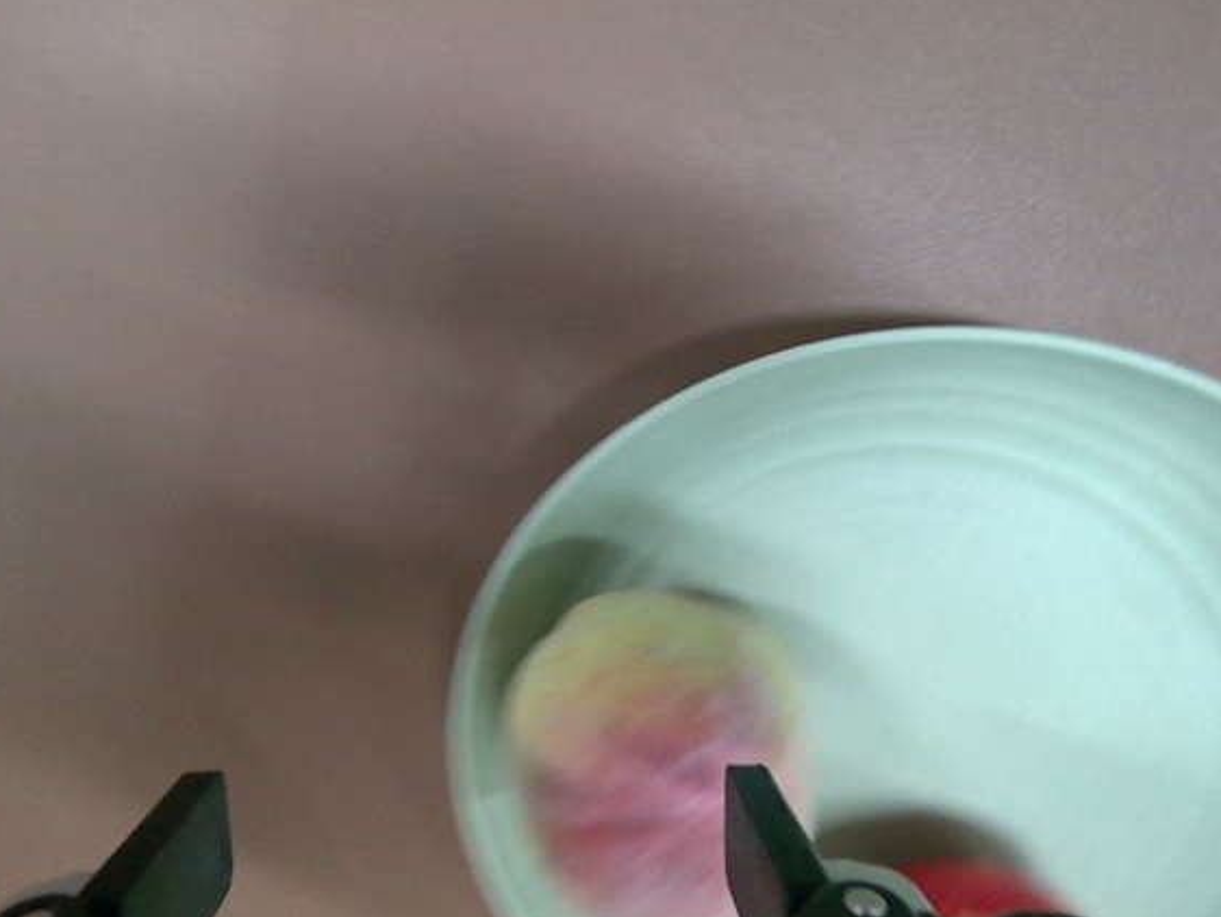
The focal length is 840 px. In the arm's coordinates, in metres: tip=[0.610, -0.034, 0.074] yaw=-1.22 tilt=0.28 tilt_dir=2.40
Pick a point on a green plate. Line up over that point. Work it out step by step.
Green plate: pixel (970, 518)
Going straight down, the gripper lands at: (517, 707)
Offset right in the image ≈ 0.101 m
Offset up in the image ≈ 0.038 m
Image right, in the arm's axes = (cos(yaw), sin(yaw)) = (cos(-1.22), sin(-1.22)) = (0.344, -0.939)
Image up, in the arm's axes = (-sin(yaw), cos(yaw)) = (0.939, 0.344)
Move = offset right * image right + offset up * image up = 0.101 * (0.344, -0.939) + 0.038 * (0.939, 0.344) = (0.070, -0.082) m
Goal = tip + move = (0.610, -0.034) + (0.070, -0.082) = (0.680, -0.116) m
Distance to move = sqrt(0.070^2 + (-0.082)^2) = 0.108 m
Lined up to begin with (within 0.02 m)? 0.108 >= 0.02, so no
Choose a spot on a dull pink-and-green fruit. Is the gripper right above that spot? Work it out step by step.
Dull pink-and-green fruit: pixel (655, 689)
Going straight down, the gripper lands at: (517, 707)
Offset right in the image ≈ 0.031 m
Offset up in the image ≈ 0.010 m
Image right, in the arm's axes = (cos(yaw), sin(yaw)) = (cos(-1.22), sin(-1.22)) = (0.344, -0.939)
Image up, in the arm's axes = (-sin(yaw), cos(yaw)) = (0.939, 0.344)
Move = offset right * image right + offset up * image up = 0.031 * (0.344, -0.939) + 0.010 * (0.939, 0.344) = (0.020, -0.026) m
Goal = tip + move = (0.610, -0.034) + (0.020, -0.026) = (0.630, -0.060) m
Distance to move = sqrt(0.020^2 + (-0.026)^2) = 0.033 m
Lined up (within 0.02 m)? 0.033 >= 0.02, so no
